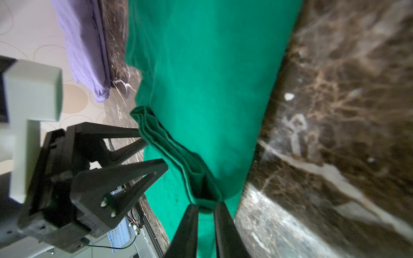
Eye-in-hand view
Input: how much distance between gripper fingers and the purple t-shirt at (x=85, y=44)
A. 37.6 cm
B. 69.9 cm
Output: A. 37.6 cm
